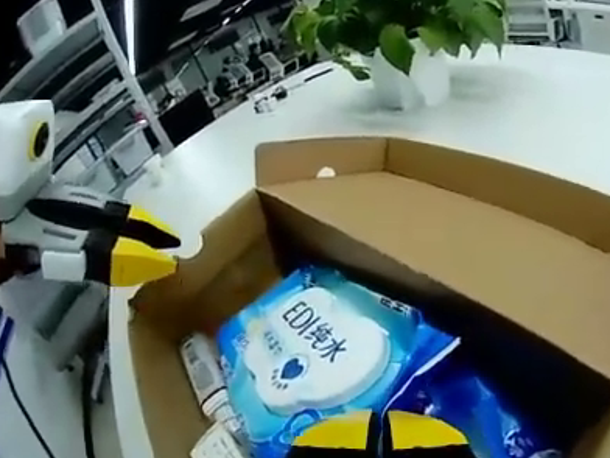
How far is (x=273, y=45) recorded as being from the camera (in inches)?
217.41

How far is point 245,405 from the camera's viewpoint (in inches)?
6.33

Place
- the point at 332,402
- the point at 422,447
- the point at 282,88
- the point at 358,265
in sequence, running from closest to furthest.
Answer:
the point at 422,447
the point at 332,402
the point at 358,265
the point at 282,88

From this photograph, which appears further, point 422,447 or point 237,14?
point 237,14

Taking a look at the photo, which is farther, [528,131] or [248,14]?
[248,14]

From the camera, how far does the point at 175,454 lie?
0.13 m

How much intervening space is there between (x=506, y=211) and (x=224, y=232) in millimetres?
235

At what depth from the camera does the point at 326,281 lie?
0.21 metres

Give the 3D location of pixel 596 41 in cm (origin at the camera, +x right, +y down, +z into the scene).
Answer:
(219.1, -169.5, 154.6)

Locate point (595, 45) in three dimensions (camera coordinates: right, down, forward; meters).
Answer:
(2.203, -1.666, 1.587)

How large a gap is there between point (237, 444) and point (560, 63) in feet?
2.78

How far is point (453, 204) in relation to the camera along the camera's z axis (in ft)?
0.77

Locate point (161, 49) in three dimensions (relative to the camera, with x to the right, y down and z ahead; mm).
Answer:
(-2883, -3381, 5109)

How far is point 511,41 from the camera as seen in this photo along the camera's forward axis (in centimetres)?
231.0

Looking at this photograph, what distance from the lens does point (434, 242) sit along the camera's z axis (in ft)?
0.54

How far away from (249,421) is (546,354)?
0.14 m

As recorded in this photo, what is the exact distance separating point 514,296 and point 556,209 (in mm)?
135

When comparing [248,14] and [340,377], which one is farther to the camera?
[248,14]

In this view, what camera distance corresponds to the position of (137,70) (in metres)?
5.09

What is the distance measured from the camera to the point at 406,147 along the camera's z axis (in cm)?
31.8

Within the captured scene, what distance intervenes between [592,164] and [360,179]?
0.25 m

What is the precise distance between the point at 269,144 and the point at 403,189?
125 mm

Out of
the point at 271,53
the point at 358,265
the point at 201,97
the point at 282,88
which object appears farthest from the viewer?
the point at 271,53
